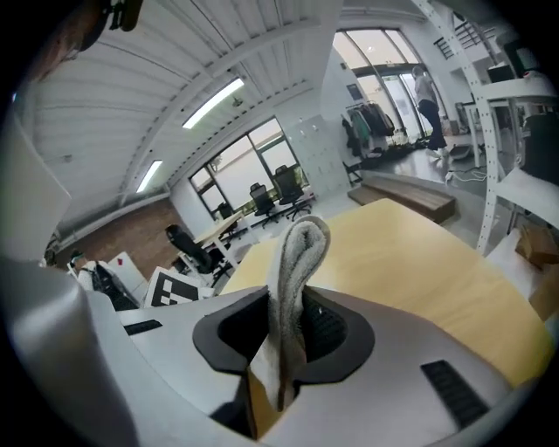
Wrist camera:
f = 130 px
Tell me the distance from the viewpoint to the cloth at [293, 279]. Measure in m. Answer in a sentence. In this image, the depth of the cloth at [293, 279] is roughly 0.09 m.
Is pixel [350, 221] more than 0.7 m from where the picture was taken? no
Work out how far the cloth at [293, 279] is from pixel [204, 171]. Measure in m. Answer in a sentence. The distance of the cloth at [293, 279] from pixel [204, 171] is about 4.83 m.
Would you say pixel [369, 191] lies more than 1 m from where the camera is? yes
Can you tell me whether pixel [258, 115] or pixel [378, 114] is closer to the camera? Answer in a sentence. Comparing pixel [258, 115] and pixel [378, 114], the smaller distance from the camera belongs to pixel [378, 114].
